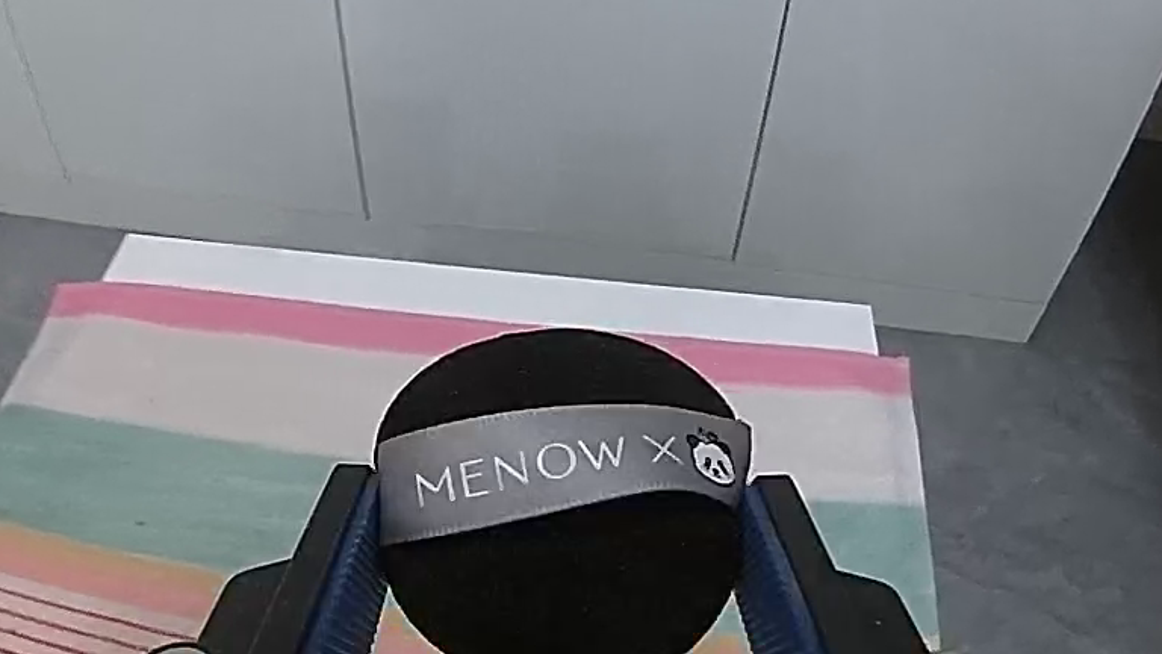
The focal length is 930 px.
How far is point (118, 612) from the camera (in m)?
0.45
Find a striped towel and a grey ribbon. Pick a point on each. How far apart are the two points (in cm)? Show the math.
Striped towel: at (186, 498), depth ≈ 50.1 cm
Grey ribbon: at (562, 467), depth ≈ 11.4 cm
Difference across the image ≈ 23.9 cm
Depth difference = 50.1 - 11.4 = 38.7 cm
Total distance = sqrt(difference across the image^2 + depth difference^2) = sqrt(23.9^2 + 38.7^2) = 45.5 cm
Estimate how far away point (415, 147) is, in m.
1.09
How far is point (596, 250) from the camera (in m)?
1.16
